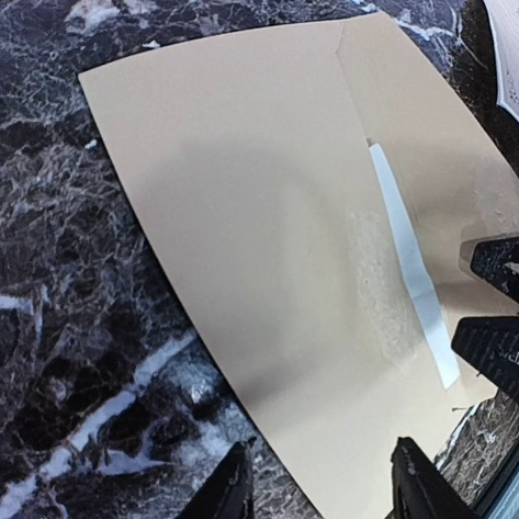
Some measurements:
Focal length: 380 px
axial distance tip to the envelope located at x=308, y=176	6.5 centimetres.
